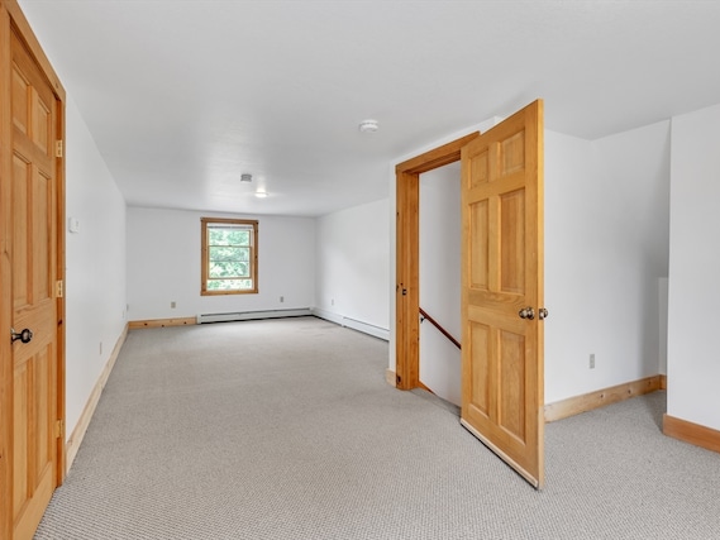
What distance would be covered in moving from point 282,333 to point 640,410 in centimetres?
482

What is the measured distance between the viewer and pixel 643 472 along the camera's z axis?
2240 millimetres

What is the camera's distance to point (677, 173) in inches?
105

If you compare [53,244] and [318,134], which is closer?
[53,244]

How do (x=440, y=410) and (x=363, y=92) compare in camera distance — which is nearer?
(x=363, y=92)

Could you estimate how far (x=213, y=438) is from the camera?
260cm

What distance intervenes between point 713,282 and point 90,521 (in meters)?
3.66

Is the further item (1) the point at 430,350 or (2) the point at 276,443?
(1) the point at 430,350

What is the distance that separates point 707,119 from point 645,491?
224 cm

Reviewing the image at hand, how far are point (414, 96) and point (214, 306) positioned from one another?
248 inches

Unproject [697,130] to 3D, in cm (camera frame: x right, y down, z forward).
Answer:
(214, -88, 255)

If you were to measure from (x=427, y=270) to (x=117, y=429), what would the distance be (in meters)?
2.74

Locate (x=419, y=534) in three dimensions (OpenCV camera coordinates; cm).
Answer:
(25, 113, 169)

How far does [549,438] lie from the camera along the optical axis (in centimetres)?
266

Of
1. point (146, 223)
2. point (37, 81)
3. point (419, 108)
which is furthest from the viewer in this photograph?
point (146, 223)

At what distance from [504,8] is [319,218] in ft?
22.7

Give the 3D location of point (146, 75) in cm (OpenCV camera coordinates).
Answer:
(-111, -101, 202)

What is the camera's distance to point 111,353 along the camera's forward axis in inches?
169

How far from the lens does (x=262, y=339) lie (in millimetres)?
5950

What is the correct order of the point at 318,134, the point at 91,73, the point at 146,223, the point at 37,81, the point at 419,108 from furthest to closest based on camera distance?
the point at 146,223 > the point at 318,134 > the point at 419,108 > the point at 91,73 > the point at 37,81

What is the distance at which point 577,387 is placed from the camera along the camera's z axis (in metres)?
3.09

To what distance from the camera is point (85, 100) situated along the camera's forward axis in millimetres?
2334

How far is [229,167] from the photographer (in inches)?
157
